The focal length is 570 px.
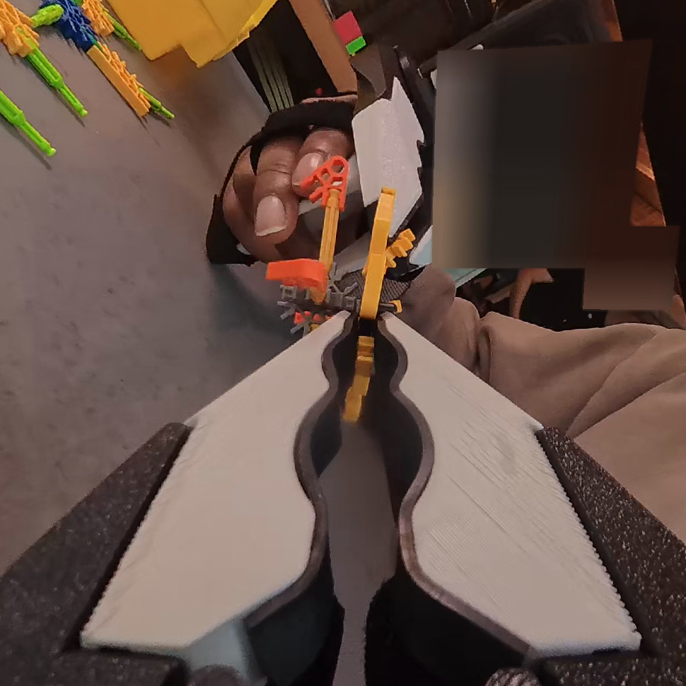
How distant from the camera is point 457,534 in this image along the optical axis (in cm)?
7.5

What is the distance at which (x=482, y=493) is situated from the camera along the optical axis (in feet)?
0.267

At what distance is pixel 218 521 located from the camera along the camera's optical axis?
78 mm

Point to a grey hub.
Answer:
(346, 300)

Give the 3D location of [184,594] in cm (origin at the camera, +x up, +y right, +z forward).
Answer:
(-3.1, -1.9, 6.8)

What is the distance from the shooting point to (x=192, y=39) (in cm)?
38.1

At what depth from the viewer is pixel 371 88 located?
21.7cm

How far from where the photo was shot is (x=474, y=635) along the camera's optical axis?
6.4 centimetres

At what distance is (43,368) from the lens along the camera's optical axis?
0.172 metres

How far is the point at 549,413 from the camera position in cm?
42.5

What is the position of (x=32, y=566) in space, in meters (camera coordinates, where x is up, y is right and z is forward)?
(-0.029, -0.039, 0.073)
